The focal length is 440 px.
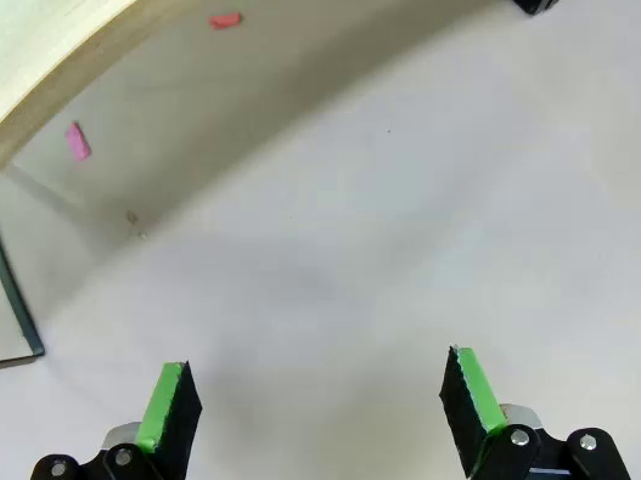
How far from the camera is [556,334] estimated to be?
0.708 feet

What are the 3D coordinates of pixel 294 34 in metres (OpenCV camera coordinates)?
(-0.015, -0.124, 0.248)

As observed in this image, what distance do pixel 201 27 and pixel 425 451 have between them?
28.7cm

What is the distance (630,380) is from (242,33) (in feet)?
1.040

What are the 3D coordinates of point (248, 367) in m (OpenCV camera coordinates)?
(-0.039, 0.069, 0.230)

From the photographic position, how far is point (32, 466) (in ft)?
0.781

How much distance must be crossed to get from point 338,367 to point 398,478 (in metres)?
0.073

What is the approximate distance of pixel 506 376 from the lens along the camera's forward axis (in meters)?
0.217

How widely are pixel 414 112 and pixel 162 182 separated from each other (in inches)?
5.88

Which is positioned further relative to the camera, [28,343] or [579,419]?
[28,343]

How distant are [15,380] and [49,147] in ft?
0.538

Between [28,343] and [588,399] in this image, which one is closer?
[588,399]

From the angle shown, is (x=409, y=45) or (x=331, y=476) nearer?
(x=331, y=476)

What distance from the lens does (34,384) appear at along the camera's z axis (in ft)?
0.797

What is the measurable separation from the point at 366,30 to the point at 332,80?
0.130 feet

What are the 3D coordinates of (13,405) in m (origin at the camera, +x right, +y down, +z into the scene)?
(-0.217, 0.115, 0.244)

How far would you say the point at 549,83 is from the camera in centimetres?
23.0

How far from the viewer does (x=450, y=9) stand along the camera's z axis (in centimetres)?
24.0

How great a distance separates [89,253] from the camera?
0.809ft

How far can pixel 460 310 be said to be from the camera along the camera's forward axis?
0.223 meters

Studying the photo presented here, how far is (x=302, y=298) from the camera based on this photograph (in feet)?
0.759
